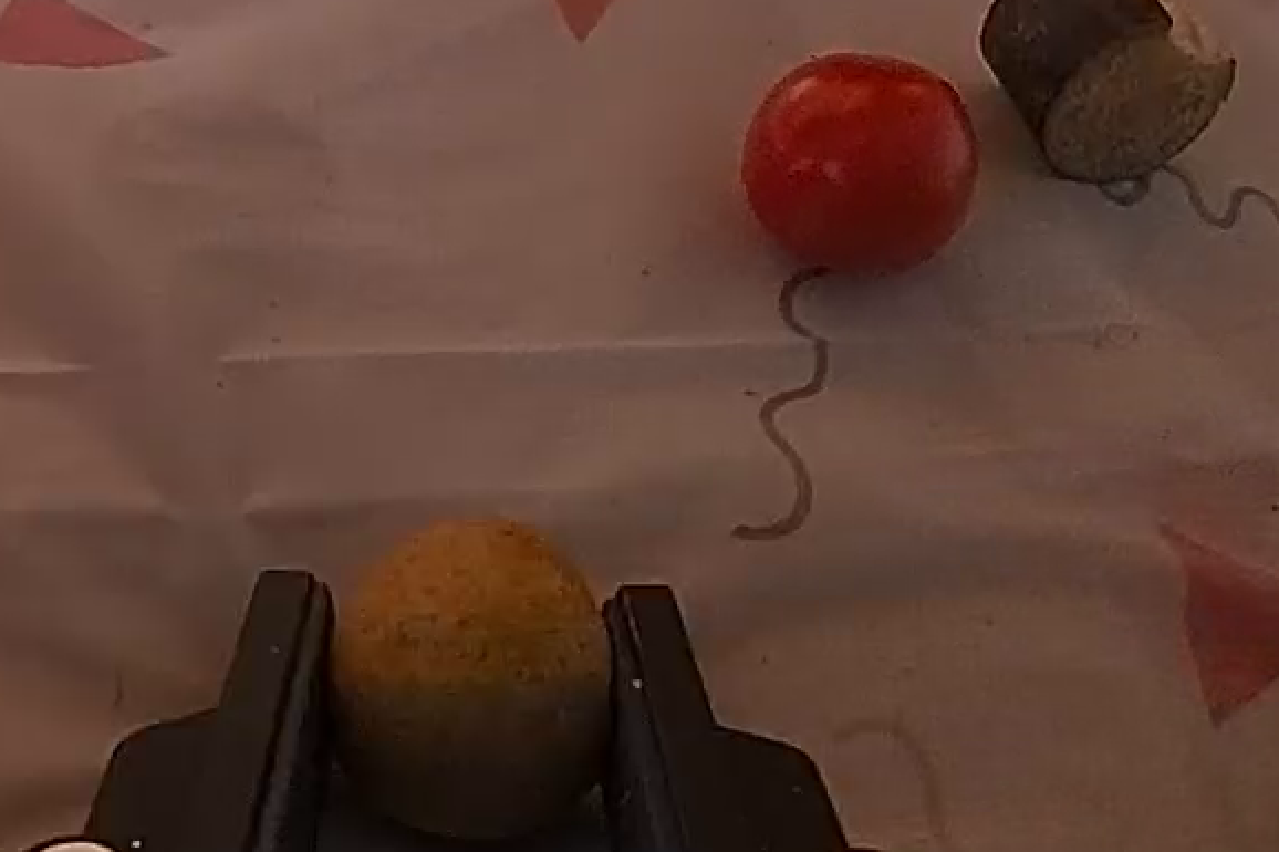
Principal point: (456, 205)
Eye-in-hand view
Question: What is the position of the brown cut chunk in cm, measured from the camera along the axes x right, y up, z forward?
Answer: (9.0, 2.9, 17.1)

